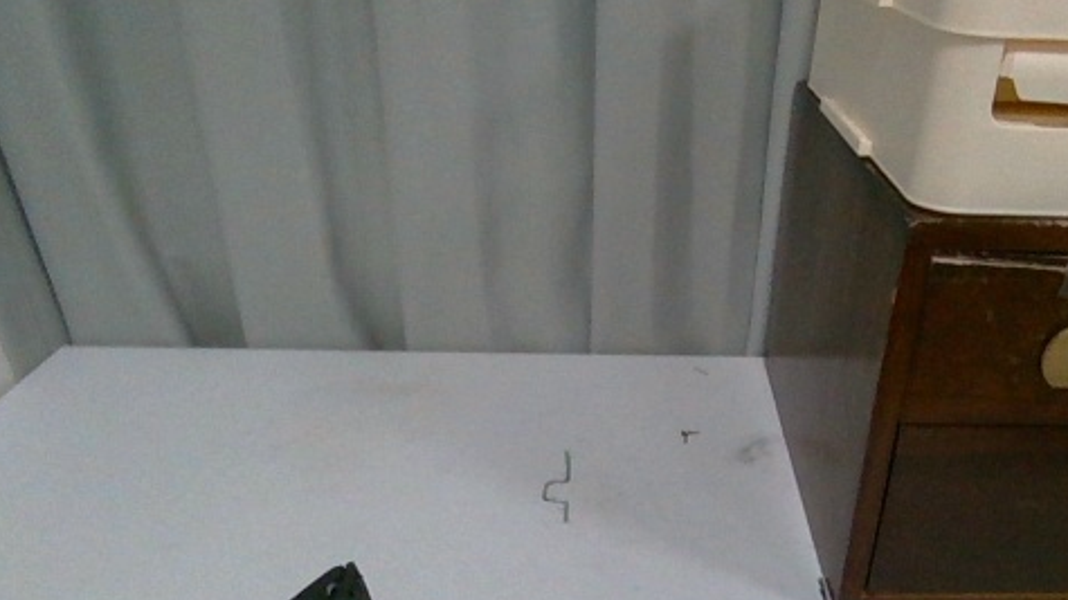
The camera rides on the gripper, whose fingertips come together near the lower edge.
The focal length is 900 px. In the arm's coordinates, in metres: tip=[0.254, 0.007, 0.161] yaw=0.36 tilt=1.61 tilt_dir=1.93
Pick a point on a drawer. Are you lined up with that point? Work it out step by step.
Drawer: at (997, 317)
Spot straight below the gripper: below the image
Gap right in the image ~ 0.145 m
Gap up in the image ~ 0.265 m
Image right, in the arm's axes = (cos(yaw), sin(yaw)) = (cos(0.36), sin(0.36)) = (0.936, 0.352)
Image up, in the arm's axes = (-sin(yaw), cos(yaw)) = (-0.352, 0.936)
Move = gap right * image right + gap up * image up = 0.145 * (0.936, 0.352) + 0.265 * (-0.352, 0.936) = (0.042, 0.299) m
Goal = tip + move = (0.254, 0.007) + (0.042, 0.299) = (0.296, 0.306) m
Distance to move = sqrt(0.042**2 + 0.299**2) = 0.302 m
Lined up (within 0.02 m)? 0.302 >= 0.02, so no
